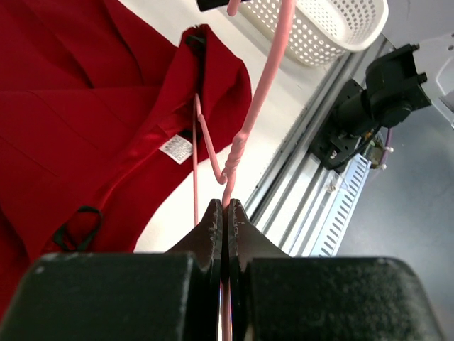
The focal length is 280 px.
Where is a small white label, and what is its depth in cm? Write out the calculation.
Pixel: (179, 148)
Opposite edges: (168, 141), (188, 156)
Size in the image = sqrt((188 - 168)^2 + (156 - 141)^2) = 25 px
Physical size: about 2.9 cm
Distance = focal length * physical size / size in the image = 280 * 2.9 / 25 = 32.5 cm
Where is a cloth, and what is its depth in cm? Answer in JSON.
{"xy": [96, 89], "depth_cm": 30.7}
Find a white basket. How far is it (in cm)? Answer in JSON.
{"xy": [350, 19], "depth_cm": 55.5}
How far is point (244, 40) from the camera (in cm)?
45.7
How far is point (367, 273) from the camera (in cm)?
3.3
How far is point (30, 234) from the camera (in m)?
0.231
